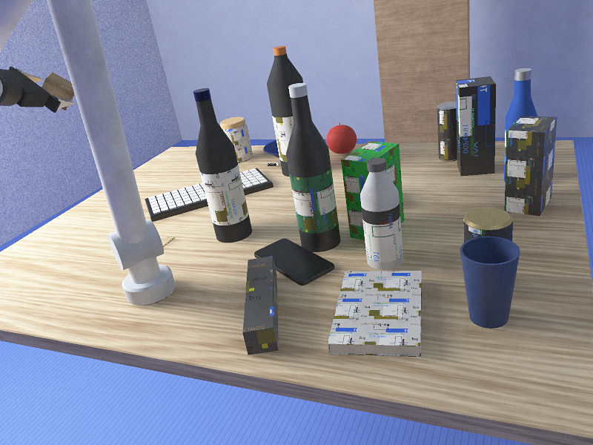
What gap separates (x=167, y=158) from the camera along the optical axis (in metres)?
1.645

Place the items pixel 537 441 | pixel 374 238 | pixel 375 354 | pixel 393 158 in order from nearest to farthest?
1. pixel 537 441
2. pixel 375 354
3. pixel 374 238
4. pixel 393 158

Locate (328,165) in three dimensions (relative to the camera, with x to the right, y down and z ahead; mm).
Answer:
(55, -99, 922)

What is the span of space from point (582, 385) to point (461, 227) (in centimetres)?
41.2

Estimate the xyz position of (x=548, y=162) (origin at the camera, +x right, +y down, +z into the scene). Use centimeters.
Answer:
(45.8, -11.0, 95.8)

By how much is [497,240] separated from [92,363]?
2047 mm

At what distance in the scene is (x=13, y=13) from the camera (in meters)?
0.680

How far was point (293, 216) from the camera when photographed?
1130mm

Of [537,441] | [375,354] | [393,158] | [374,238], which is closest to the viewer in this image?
[537,441]

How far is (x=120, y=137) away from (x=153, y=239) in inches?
7.51

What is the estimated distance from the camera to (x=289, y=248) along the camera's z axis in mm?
990

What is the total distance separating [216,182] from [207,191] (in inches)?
1.24

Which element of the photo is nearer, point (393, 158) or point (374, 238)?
point (374, 238)

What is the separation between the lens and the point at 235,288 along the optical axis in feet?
2.983

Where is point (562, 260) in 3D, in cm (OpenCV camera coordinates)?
(42.2, 6.1, 83.6)

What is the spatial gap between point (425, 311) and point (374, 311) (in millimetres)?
77

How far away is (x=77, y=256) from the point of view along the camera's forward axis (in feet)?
3.671

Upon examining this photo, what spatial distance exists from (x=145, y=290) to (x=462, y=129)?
0.732m

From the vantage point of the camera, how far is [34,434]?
1972 mm

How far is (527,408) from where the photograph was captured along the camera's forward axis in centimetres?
59.3

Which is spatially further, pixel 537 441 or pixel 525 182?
pixel 525 182

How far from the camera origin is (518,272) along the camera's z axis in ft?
2.710

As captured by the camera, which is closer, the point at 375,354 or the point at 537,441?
the point at 537,441
